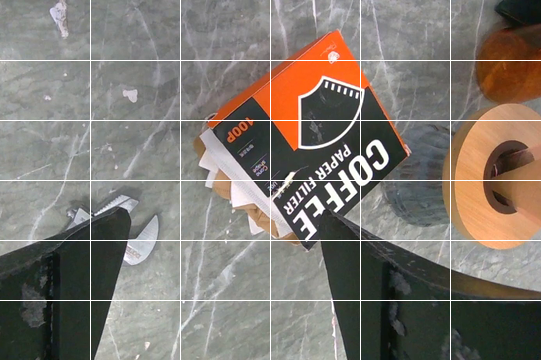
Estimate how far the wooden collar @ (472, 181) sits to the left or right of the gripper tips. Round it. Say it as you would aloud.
Right: nineteen centimetres.

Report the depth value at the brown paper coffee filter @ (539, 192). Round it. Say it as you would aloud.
Twenty-three centimetres.

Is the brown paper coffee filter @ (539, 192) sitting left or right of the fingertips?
Right.

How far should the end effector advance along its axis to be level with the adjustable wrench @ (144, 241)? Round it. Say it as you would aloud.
Five centimetres.

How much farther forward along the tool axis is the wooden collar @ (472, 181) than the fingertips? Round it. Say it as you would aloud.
Eight centimetres.

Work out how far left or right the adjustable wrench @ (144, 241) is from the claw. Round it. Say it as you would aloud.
Left: seven centimetres.

